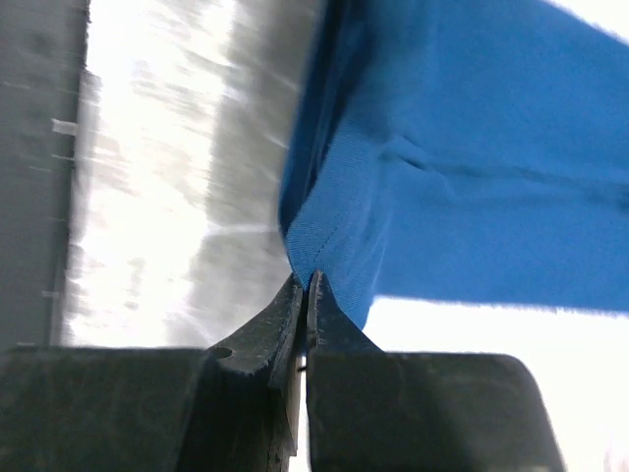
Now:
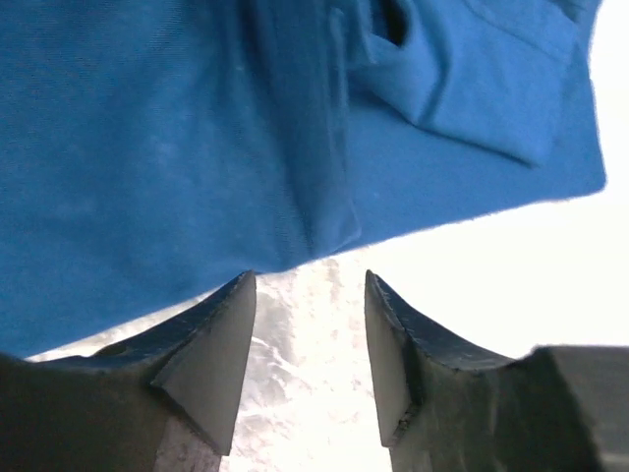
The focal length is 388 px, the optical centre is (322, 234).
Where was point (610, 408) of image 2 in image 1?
on the gripper
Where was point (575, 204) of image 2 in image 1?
out of view
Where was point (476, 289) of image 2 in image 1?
out of view
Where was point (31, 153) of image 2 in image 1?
[556, 212]
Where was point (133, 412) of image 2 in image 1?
on the gripper
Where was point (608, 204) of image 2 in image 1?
out of view
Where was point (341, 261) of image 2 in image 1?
[621, 320]
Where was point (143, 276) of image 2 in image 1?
[556, 291]
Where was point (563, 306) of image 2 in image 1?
out of view
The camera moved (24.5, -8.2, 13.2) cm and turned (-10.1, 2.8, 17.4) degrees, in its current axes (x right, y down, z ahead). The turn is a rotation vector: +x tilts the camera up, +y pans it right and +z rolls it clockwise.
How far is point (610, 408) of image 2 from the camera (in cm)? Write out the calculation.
Same point in image 1: it moves with the camera, so can't triangulate
Depth by eye ~ 3.1 cm
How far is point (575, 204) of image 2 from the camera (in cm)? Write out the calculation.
Same point in image 1: out of view, so can't triangulate
Depth by eye ~ 32.7 cm
